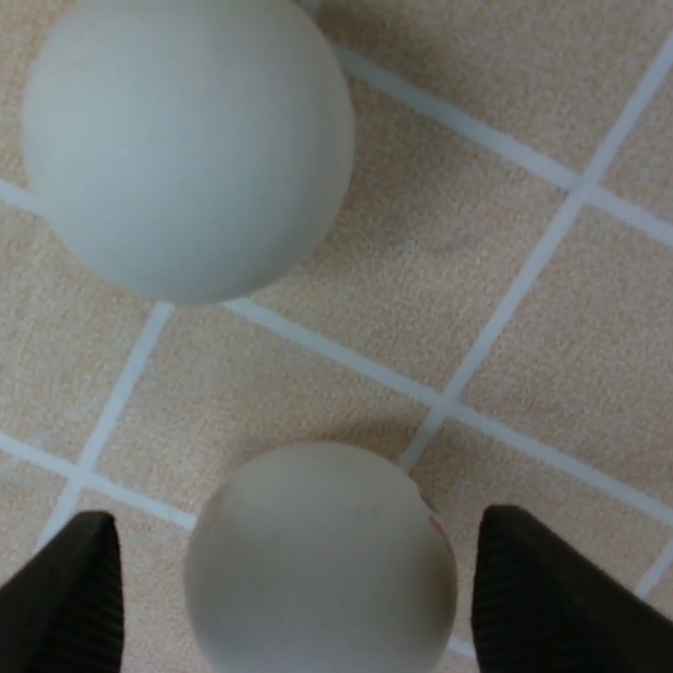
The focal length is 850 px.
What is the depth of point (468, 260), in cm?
13.1
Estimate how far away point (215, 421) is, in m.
0.14
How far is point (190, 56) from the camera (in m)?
0.09
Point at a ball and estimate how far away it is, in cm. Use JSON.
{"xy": [189, 110], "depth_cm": 8.7}
